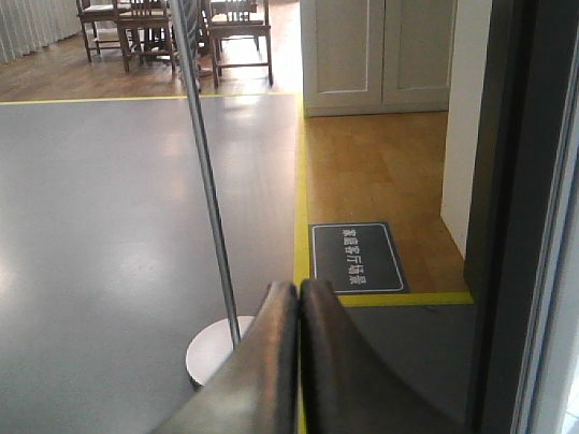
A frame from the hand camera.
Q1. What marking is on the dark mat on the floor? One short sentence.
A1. It has light-coloured Chinese characters running in a line along it.

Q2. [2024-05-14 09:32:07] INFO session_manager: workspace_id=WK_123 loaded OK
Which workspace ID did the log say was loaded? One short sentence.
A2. The log says workspace WK_123 was loaded.

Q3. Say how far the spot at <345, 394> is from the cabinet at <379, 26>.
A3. The Euclidean distance from the spot at <345, 394> to the cabinet at <379, 26> measures 3.10 metres.

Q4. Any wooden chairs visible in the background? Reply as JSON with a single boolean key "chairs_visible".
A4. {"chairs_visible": true}

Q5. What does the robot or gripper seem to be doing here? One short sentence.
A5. It isn't clear, but nothing seems to be held, so it may just be moving through or viewing the room.

